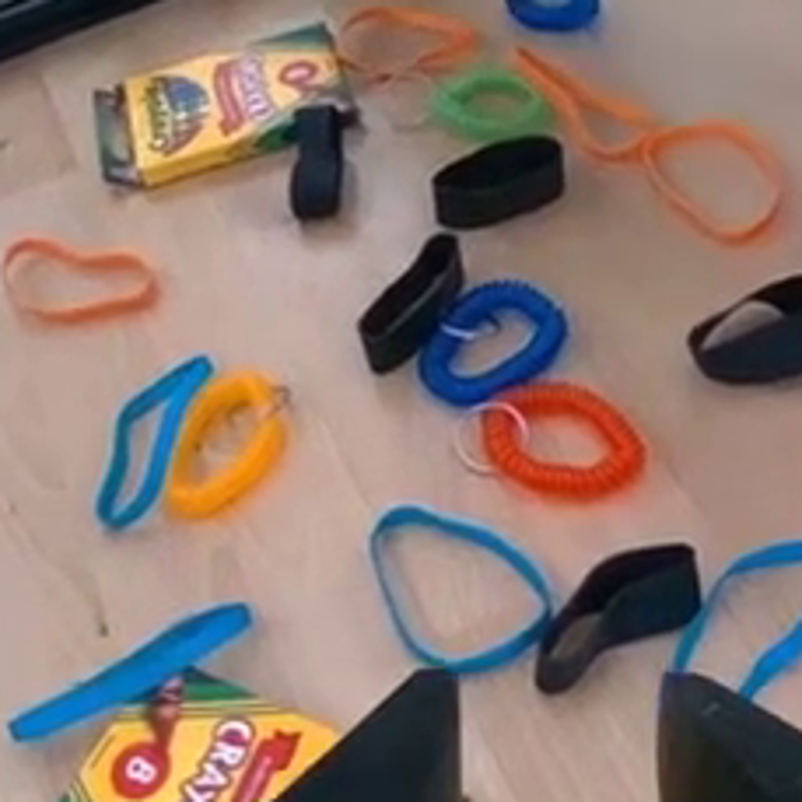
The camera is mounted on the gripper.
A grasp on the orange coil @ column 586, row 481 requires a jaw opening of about 2.1 inches.
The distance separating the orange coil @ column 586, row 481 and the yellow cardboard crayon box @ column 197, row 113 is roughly 10.6 inches.
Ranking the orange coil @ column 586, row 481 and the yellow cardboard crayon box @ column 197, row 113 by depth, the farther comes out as the yellow cardboard crayon box.
